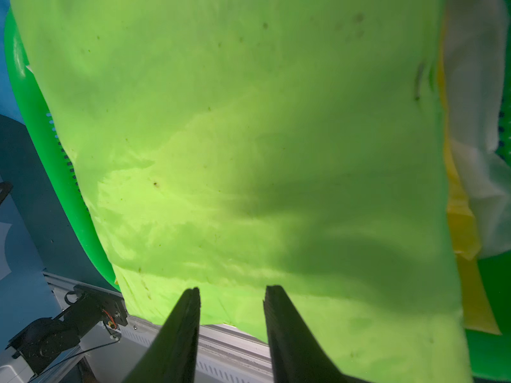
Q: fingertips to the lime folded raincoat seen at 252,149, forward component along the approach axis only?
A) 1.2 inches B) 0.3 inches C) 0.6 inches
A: A) 1.2 inches
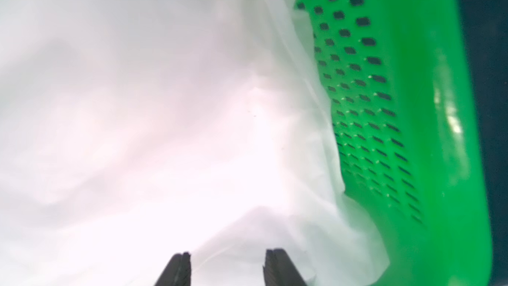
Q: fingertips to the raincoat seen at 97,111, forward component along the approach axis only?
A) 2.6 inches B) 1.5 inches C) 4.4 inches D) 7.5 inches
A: A) 2.6 inches
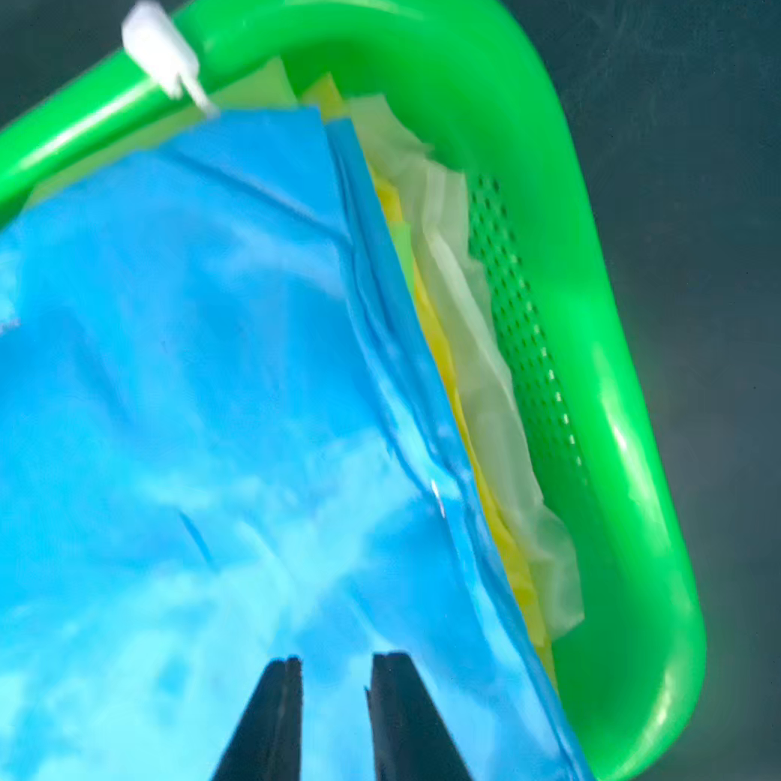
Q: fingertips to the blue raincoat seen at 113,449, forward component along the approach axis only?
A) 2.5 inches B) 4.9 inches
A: A) 2.5 inches
